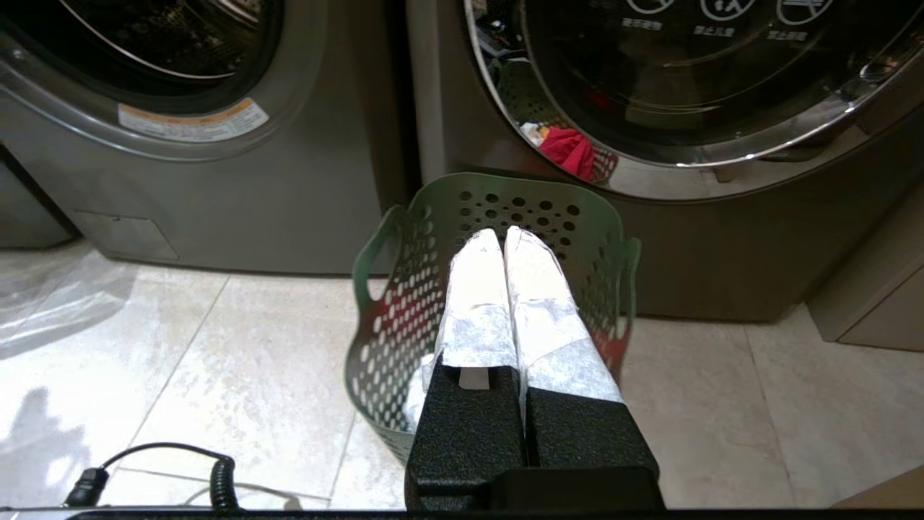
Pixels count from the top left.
Based on the photo, the length of the red garment is estimated at 3 inches.
Comparing the laundry basket located at (466,203) and the red garment, the smaller distance from the camera belongs to the red garment.
The physical width of the red garment comes out to 2 inches.
